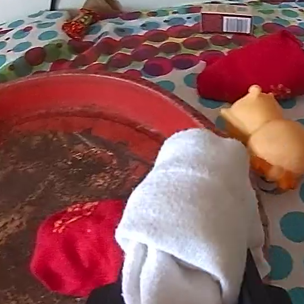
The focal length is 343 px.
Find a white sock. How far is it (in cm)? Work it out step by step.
Location: (191, 233)
Endpoints: (115, 237), (239, 288)
Size in pixels = √((239 - 115)² + (288 - 237)²) = 134 px
Physical size ≈ 4.0 cm
Depth = focal length · physical size / size in pixels = 343 · 4.0 / 134 = 10.2 cm
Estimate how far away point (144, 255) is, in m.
0.096
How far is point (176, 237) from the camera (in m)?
0.094
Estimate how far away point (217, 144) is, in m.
0.121
